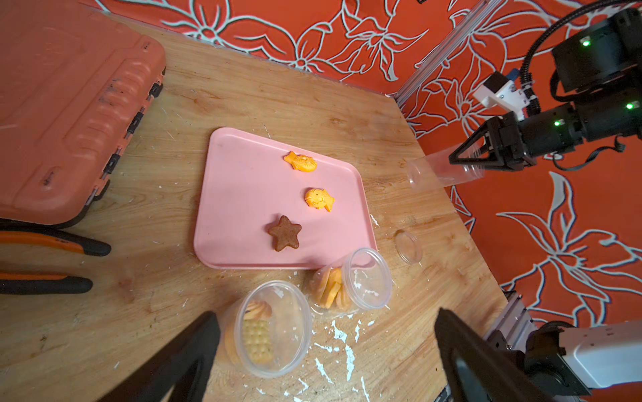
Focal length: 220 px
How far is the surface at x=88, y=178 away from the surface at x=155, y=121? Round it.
14 cm.
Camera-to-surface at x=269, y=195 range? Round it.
38 cm.
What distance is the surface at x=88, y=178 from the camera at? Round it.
22 cm.
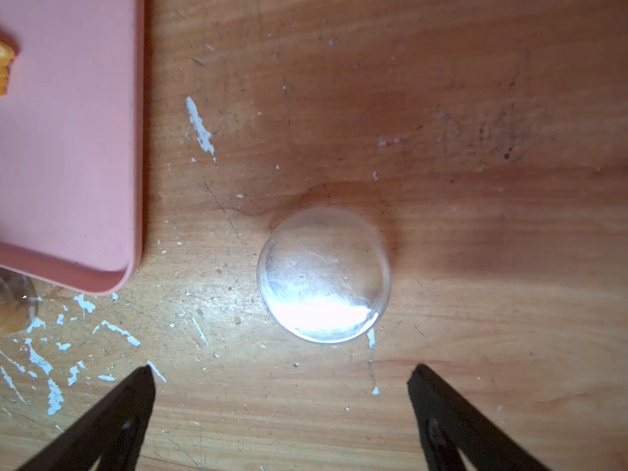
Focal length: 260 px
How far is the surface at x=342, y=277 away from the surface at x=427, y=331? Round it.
5 cm.
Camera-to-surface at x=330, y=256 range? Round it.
14 cm.
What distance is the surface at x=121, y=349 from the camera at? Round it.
17 cm.
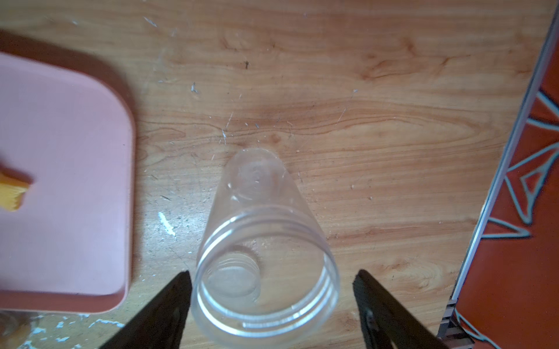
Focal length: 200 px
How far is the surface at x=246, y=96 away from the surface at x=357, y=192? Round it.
15 cm.
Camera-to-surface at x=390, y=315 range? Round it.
7 cm.
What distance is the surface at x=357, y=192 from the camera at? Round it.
22 cm.
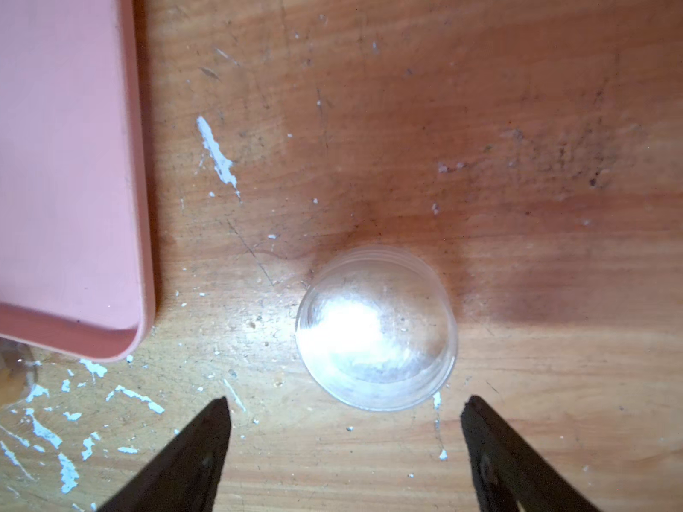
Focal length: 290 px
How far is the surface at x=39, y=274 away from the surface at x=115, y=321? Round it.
5 cm.
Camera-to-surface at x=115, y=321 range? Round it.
16 cm.
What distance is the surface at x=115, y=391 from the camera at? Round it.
17 cm.
